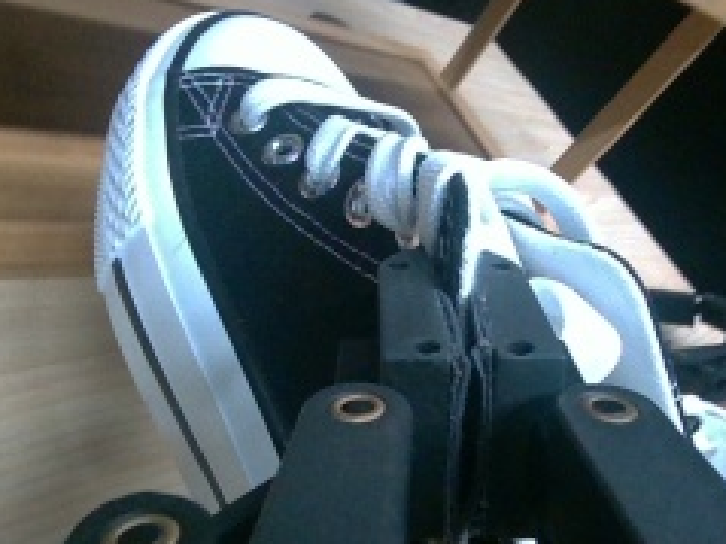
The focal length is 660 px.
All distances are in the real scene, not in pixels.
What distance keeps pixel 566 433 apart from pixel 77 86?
1.048 ft

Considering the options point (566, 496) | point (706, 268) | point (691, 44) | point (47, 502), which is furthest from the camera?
point (706, 268)

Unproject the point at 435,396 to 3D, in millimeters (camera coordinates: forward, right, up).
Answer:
(80, 9, -15)

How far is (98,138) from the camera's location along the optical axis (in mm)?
308

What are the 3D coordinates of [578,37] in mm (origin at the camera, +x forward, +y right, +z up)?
(1301, 429, 464)

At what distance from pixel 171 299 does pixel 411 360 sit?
5.3cm

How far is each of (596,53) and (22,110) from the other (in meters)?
1.201

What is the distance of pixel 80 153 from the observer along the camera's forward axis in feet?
0.974

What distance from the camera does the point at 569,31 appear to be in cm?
131.6

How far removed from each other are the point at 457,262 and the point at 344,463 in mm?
48

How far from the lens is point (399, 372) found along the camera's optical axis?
3.18 inches

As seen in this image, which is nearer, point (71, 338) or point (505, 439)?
point (505, 439)

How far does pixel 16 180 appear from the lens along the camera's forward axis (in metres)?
0.270

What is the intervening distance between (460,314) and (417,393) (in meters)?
0.018

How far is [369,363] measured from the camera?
9.4 centimetres

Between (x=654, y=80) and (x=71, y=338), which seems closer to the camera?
(x=71, y=338)

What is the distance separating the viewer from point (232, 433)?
0.112 m

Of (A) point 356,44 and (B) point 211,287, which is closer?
(B) point 211,287

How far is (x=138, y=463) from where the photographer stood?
0.224 m

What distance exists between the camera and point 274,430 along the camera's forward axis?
0.108 m

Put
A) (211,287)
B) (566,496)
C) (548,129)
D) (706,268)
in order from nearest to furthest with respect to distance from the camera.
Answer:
(566,496) < (211,287) < (548,129) < (706,268)

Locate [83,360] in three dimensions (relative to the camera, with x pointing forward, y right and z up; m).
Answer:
(0.238, -0.100, -0.032)

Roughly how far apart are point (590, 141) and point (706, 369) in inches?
6.74
